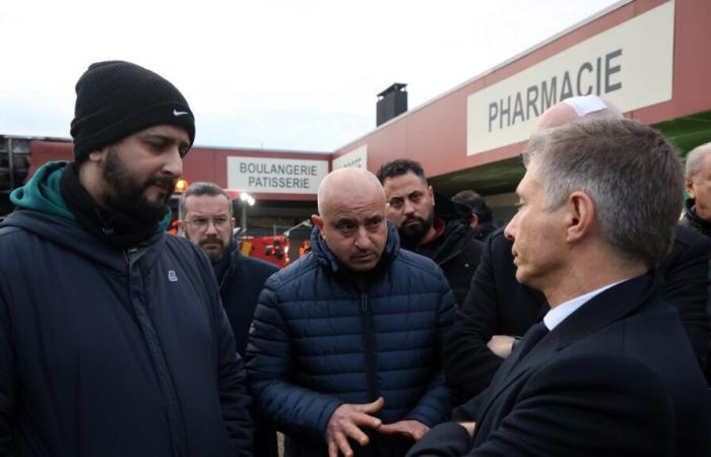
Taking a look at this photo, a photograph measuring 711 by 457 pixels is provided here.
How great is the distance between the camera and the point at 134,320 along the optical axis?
1.59m

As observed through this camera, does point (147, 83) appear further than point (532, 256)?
Yes

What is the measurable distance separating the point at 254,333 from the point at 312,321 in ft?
0.85

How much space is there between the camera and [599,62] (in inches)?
277

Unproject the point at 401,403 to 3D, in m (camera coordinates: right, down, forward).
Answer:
(0.18, 0.67, 2.02)

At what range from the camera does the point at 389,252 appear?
2.14 m

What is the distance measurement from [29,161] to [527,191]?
7.13m

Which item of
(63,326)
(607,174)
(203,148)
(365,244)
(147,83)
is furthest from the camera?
(203,148)

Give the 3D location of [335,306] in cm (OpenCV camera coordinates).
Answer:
(-8, 30, 206)

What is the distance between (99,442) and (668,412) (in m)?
1.37

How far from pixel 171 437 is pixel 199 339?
33cm

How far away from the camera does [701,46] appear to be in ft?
18.2

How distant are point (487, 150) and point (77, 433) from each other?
920cm

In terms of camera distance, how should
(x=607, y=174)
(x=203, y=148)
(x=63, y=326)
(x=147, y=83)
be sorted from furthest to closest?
1. (x=203, y=148)
2. (x=147, y=83)
3. (x=63, y=326)
4. (x=607, y=174)

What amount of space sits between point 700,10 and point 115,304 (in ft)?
20.9

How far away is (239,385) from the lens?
1994 millimetres

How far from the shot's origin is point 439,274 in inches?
88.1

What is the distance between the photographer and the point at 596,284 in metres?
1.11

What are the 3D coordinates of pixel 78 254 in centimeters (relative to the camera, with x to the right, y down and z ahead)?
(-83, 8, 158)

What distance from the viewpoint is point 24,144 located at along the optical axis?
6.82 meters

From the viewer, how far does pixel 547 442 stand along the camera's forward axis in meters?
0.94

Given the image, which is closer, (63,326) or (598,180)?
(598,180)

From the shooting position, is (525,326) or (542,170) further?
(525,326)
